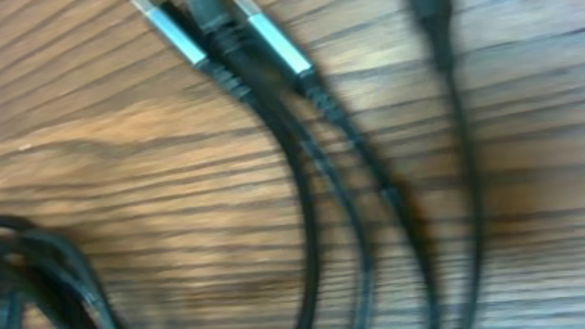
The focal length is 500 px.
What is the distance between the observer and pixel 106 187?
0.553 ft

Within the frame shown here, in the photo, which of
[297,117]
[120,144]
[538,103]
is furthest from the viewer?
[120,144]

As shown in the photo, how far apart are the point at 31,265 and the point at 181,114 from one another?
3.36 inches

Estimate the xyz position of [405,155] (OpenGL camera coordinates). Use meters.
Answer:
(0.030, 0.002, -0.133)

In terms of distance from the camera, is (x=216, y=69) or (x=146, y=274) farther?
(x=146, y=274)

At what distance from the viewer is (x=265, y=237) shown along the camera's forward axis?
0.150 metres

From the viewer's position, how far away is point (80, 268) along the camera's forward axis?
0.170m

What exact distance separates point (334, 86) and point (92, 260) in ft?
0.353

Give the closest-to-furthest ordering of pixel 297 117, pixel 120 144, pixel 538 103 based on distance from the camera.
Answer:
pixel 538 103 < pixel 297 117 < pixel 120 144

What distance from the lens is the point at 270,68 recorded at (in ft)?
0.465

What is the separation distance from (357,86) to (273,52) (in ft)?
0.082

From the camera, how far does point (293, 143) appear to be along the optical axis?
14.3 centimetres

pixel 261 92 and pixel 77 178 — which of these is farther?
pixel 77 178

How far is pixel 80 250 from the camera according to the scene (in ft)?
0.574

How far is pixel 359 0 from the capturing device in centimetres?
13.2

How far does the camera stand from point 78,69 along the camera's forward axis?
167 mm

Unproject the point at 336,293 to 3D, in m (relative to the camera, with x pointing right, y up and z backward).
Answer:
(0.013, -0.038, -0.144)

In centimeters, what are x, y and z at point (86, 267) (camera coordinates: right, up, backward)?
(-7.3, -3.6, -17.1)

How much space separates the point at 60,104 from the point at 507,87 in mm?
142

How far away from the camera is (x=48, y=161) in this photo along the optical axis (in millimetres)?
177

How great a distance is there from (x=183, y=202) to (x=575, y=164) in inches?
4.34

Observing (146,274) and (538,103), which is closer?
(538,103)

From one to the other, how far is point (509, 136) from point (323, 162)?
4.8 cm
